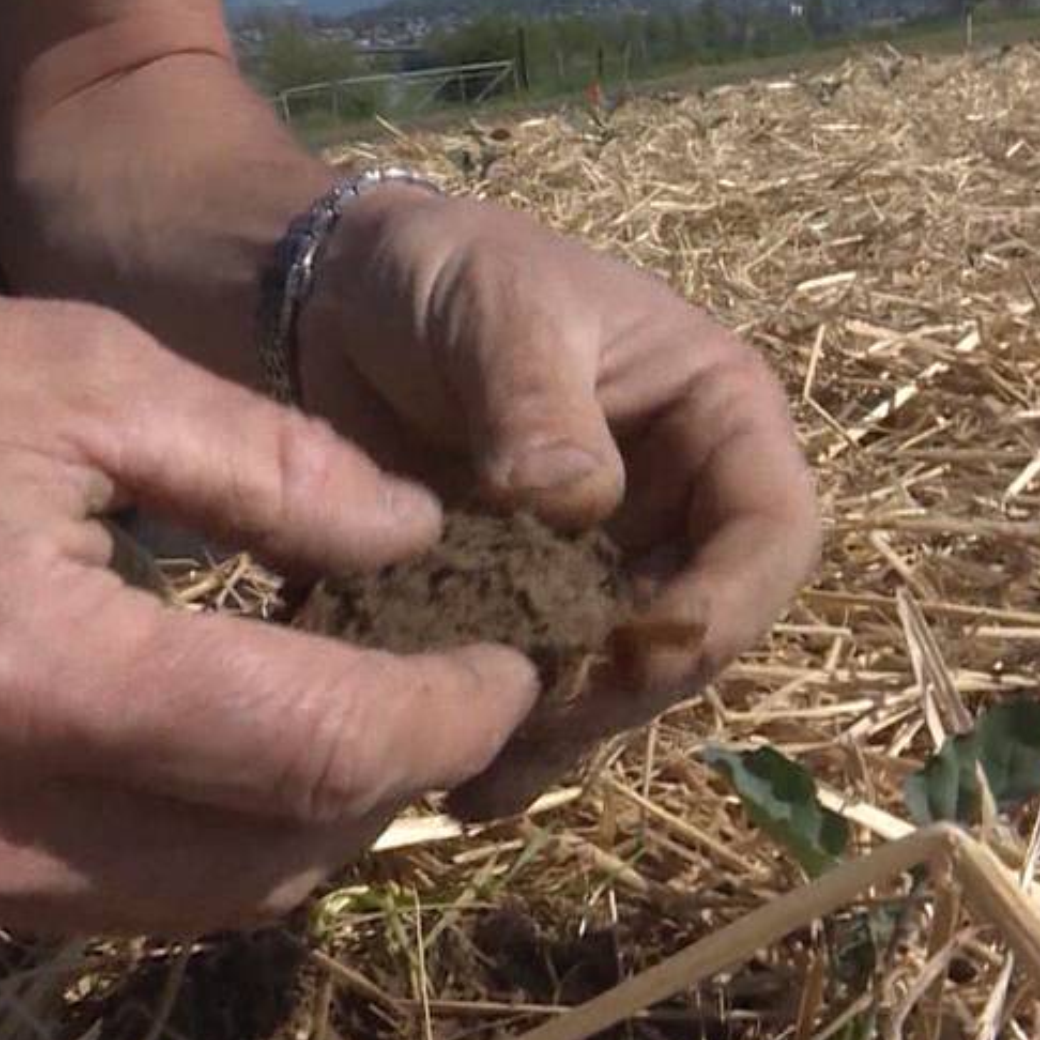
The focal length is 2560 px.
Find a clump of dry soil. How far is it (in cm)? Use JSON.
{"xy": [486, 595], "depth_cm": 46.3}
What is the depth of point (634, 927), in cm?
54.0
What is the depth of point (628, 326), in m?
0.532
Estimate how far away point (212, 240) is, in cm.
62.7
